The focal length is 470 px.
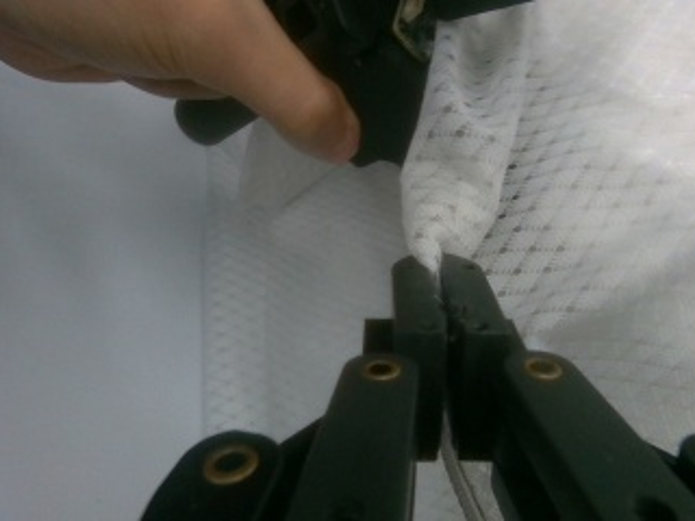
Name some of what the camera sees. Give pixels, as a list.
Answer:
- cloth [624, 185]

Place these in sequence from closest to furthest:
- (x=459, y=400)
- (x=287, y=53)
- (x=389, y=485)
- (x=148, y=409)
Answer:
(x=389, y=485) → (x=459, y=400) → (x=287, y=53) → (x=148, y=409)

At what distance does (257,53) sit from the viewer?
11.2 centimetres

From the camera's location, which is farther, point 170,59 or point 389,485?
point 170,59

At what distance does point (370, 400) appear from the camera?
0.064 m

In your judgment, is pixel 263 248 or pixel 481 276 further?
pixel 263 248

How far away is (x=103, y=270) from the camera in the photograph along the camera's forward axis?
0.215m

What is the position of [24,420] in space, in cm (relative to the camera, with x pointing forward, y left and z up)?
(18.9, 12.1, -6.0)

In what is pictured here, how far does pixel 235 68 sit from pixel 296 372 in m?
0.125

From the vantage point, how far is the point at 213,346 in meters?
0.205

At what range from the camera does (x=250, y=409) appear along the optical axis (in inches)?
7.70

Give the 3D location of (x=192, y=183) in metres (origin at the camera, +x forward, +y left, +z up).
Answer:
(0.237, 0.075, 0.038)

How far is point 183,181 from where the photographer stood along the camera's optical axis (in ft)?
0.777

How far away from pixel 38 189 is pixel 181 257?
73mm

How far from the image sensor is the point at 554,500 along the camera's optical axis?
0.051 meters

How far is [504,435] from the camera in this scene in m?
0.070

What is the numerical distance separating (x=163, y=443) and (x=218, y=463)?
148 millimetres

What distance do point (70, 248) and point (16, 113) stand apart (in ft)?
0.264
